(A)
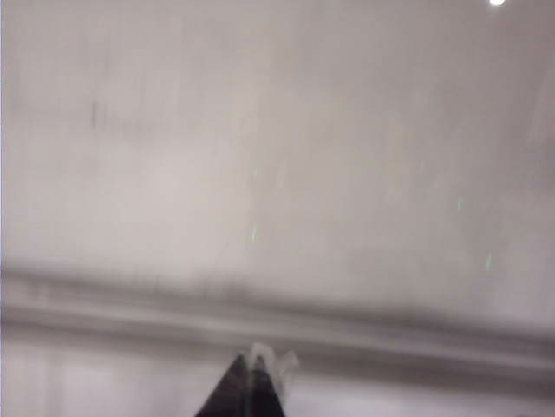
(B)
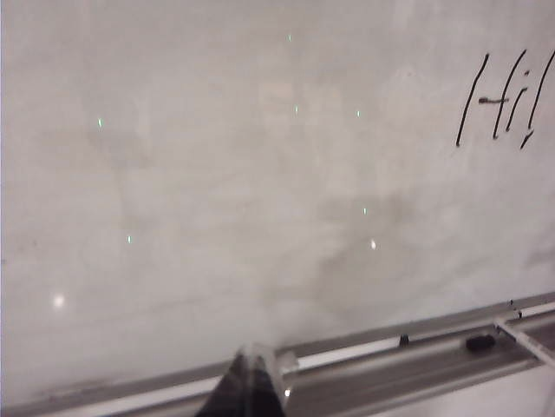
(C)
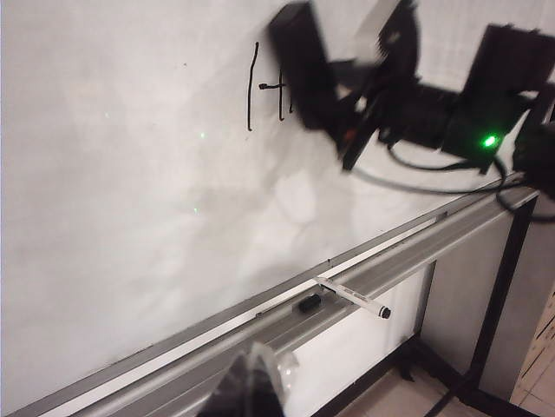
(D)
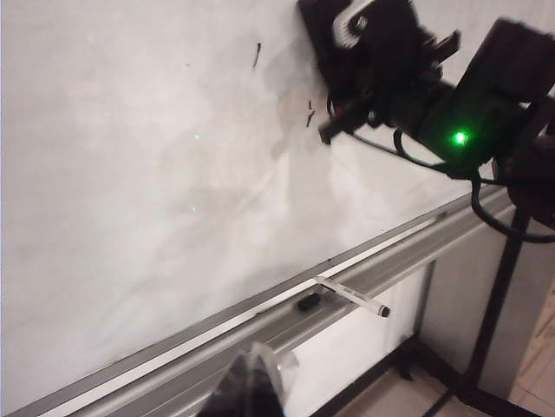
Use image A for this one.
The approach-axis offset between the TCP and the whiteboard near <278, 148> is 0.307 m.
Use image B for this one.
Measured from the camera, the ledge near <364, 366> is 0.475 m away.
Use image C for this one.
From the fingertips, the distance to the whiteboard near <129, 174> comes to 0.289 m.
